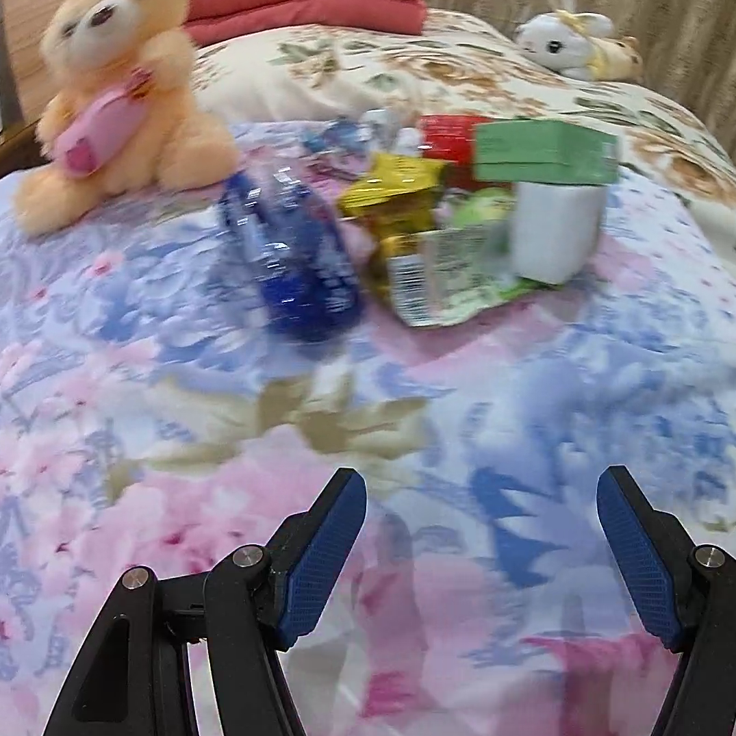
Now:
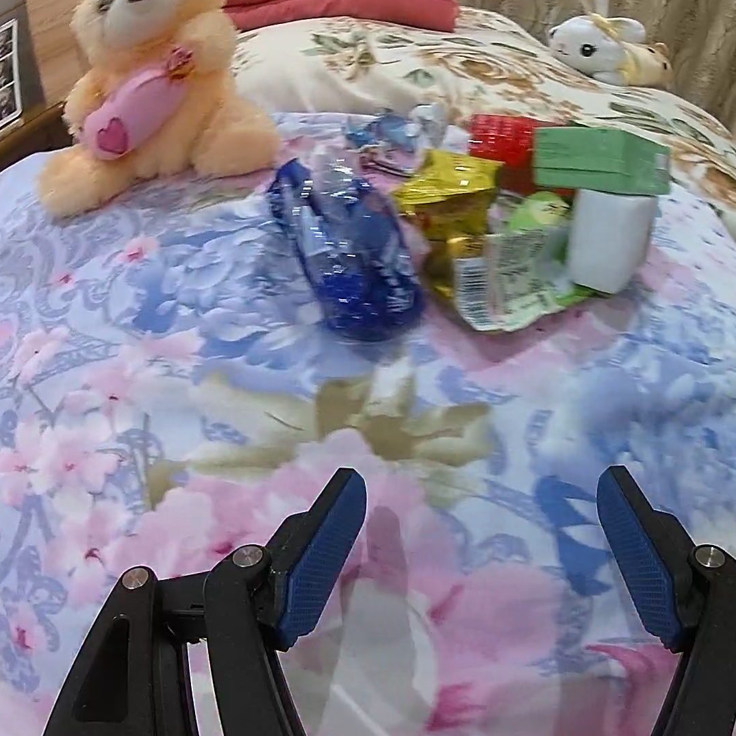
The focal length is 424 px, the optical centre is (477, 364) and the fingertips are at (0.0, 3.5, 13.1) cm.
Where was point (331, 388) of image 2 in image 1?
[274, 387]
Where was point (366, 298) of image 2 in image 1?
[307, 299]
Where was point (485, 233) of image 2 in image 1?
[426, 230]
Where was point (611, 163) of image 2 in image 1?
[547, 154]
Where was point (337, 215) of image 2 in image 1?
[280, 221]
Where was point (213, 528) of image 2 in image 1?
[165, 521]
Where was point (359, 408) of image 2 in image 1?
[298, 405]
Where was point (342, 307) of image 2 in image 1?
[283, 310]
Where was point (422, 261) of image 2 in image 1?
[365, 262]
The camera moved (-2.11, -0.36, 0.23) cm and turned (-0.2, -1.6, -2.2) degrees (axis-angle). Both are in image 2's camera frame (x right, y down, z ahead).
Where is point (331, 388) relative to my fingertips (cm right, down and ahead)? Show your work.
Match in image 1: (274, 387)
Lens distortion: too large to triangulate
Depth by eye: about 15.6 cm
Right of the camera: about -5.6 cm
Down from the camera: about 0.9 cm
From the fingertips = (right, down, depth) - fingertips = (-5.6, 0.9, 15.6) - (0.0, 3.5, 13.1) = (-5.6, -2.6, 2.5) cm
Is that point where the fingertips would close? no
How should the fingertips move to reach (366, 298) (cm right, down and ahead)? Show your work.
Match in image 1: (307, 299)
Lens distortion: too large to triangulate
Depth by eye: about 16.3 cm
Right of the camera = (x - centre x) * depth / focal length = (366 - 477) * 16.3 / 424 = -4.3 cm
Down from the camera = (y - centre y) * depth / focal length = (298 - 364) * 16.3 / 424 = -2.5 cm
From the fingertips = (right, down, depth) - fingertips = (-4.3, -2.5, 16.3) - (0.0, 3.5, 13.1) = (-4.3, -6.0, 3.2) cm
Is that point where the fingertips would close? no
